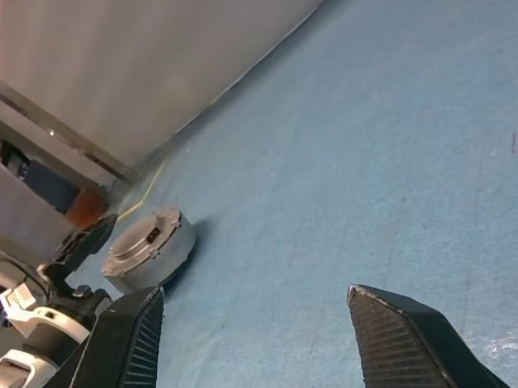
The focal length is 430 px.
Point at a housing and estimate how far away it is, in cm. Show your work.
Position in the image: (148, 247)
Edge pixels: (115, 286), (185, 216)
Span in pixels = sqrt((185 - 115)^2 + (286 - 216)^2) = 99 px
Real span ≈ 10.0 cm
Distance = focal length * real span / span in pixels = 430 * 10.0 / 99 = 43.4 cm
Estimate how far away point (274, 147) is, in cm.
44.2
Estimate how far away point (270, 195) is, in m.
0.387
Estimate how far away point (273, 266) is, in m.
0.318
